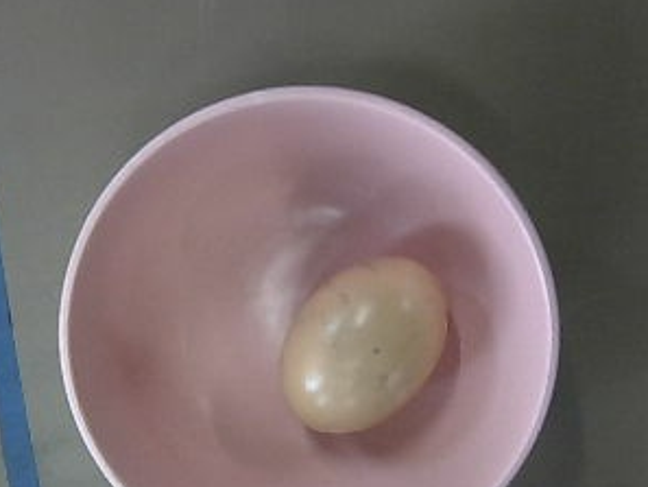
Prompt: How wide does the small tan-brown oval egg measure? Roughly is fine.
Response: 6cm.

